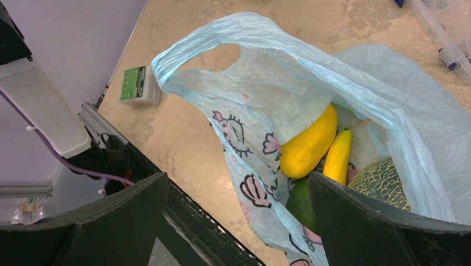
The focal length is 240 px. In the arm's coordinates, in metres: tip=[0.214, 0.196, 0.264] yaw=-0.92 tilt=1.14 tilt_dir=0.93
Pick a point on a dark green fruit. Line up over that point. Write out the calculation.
Dark green fruit: at (302, 202)
Spot straight below the gripper: (322, 189)
Offset right in the image ≈ -0.018 m
Offset up in the image ≈ -0.018 m
Image right, in the arm's axes = (cos(yaw), sin(yaw)) = (cos(-0.92), sin(-0.92)) = (0.606, -0.796)
Image up, in the arm's axes = (-sin(yaw), cos(yaw)) = (0.796, 0.606)
Move = offset right × image right + offset up × image up = -0.018 × (0.606, -0.796) + (-0.018) × (0.796, 0.606) = (-0.025, 0.003) m
Target = tip + move = (0.214, 0.196) + (-0.025, 0.003) = (0.189, 0.199) m
Length of the move = √((-0.025)² + 0.003²) = 0.025 m
Lined up to begin with (within 0.02 m)? 0.025 ≥ 0.02, so no
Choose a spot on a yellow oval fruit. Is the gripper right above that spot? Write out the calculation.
Yellow oval fruit: at (309, 145)
Spot straight below the gripper: (322, 189)
Offset right in the image ≈ -0.002 m
Offset up in the image ≈ 0.057 m
Image right, in the arm's axes = (cos(yaw), sin(yaw)) = (cos(-0.92), sin(-0.92)) = (0.606, -0.796)
Image up, in the arm's axes = (-sin(yaw), cos(yaw)) = (0.796, 0.606)
Move = offset right × image right + offset up × image up = -0.002 × (0.606, -0.796) + 0.057 × (0.796, 0.606) = (0.044, 0.036) m
Target = tip + move = (0.214, 0.196) + (0.044, 0.036) = (0.258, 0.232) m
Length of the move = √(0.044² + 0.036²) = 0.057 m
Lined up (within 0.02 m)? 0.057 ≥ 0.02, so no
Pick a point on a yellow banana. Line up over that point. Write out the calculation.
Yellow banana: at (339, 157)
Spot straight below the gripper: (322, 189)
Offset right in the image ≈ 0.033 m
Offset up in the image ≈ 0.042 m
Image right, in the arm's axes = (cos(yaw), sin(yaw)) = (cos(-0.92), sin(-0.92)) = (0.606, -0.796)
Image up, in the arm's axes = (-sin(yaw), cos(yaw)) = (0.796, 0.606)
Move = offset right × image right + offset up × image up = 0.033 × (0.606, -0.796) + 0.042 × (0.796, 0.606) = (0.053, -0.001) m
Target = tip + move = (0.214, 0.196) + (0.053, -0.001) = (0.267, 0.195) m
Length of the move = √(0.053² + (-0.001)²) = 0.053 m
Lined up to begin with (within 0.02 m)? 0.053 ≥ 0.02, so no
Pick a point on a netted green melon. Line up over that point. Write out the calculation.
Netted green melon: at (382, 182)
Spot straight below the gripper: (322, 189)
Offset right in the image ≈ 0.079 m
Offset up in the image ≈ 0.003 m
Image right, in the arm's axes = (cos(yaw), sin(yaw)) = (cos(-0.92), sin(-0.92)) = (0.606, -0.796)
Image up, in the arm's axes = (-sin(yaw), cos(yaw)) = (0.796, 0.606)
Move = offset right × image right + offset up × image up = 0.079 × (0.606, -0.796) + 0.003 × (0.796, 0.606) = (0.050, -0.061) m
Target = tip + move = (0.214, 0.196) + (0.050, -0.061) = (0.264, 0.135) m
Length of the move = √(0.050² + (-0.061)²) = 0.079 m
Lined up to begin with (within 0.02 m)? 0.079 ≥ 0.02, so no
